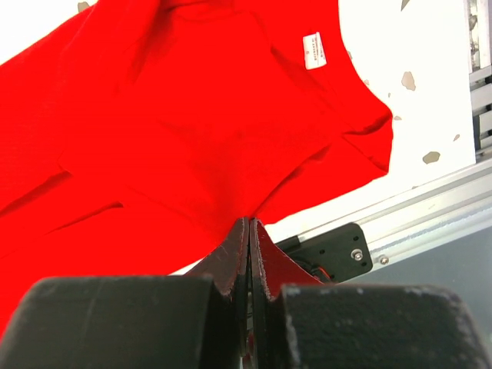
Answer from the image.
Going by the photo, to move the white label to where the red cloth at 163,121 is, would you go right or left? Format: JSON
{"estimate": "left"}
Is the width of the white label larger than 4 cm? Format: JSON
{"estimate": false}
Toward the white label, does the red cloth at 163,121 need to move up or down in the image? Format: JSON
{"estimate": "up"}
